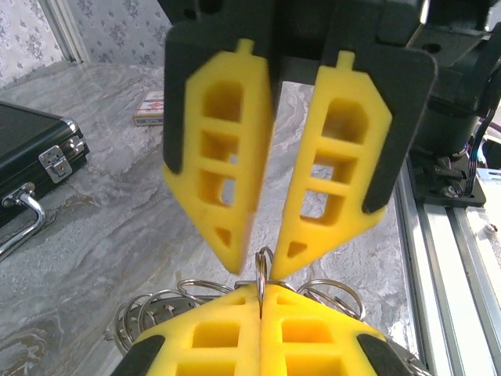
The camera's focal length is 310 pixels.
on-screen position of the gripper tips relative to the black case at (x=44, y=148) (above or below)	below
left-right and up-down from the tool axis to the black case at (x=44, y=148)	24.1 cm left and 3.5 cm down
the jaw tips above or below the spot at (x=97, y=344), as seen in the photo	above
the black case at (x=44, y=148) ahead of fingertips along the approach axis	25.6 cm
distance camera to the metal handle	32.2 cm
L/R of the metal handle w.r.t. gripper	left
